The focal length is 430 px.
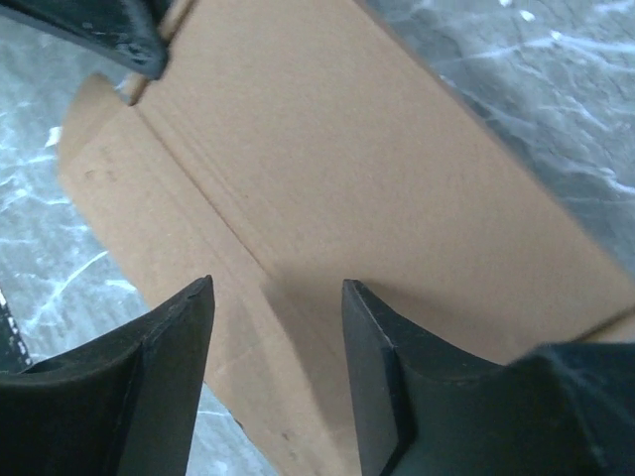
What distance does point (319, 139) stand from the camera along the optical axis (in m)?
0.149

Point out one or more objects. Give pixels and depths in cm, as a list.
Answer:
- cardboard (343, 169): 14.7 cm

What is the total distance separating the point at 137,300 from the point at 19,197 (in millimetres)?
117

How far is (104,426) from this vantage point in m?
0.064

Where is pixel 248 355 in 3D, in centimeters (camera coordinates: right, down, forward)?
(-2.8, 4.7, 17.2)

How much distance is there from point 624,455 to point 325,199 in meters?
0.126

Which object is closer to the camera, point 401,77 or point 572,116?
point 401,77

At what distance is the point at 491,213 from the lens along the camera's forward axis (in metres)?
0.133

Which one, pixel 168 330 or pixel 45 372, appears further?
pixel 168 330

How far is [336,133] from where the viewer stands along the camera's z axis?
0.479 feet

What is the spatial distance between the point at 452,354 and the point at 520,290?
6.4cm

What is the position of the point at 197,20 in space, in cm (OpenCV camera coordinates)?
(-4.5, -8.2, 15.9)

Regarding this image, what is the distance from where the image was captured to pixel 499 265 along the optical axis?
0.443 ft

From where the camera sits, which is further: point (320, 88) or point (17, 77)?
point (17, 77)

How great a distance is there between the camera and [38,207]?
278mm

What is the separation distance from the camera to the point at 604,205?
170mm

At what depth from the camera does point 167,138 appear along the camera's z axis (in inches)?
6.74

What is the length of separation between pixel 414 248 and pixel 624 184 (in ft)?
0.297
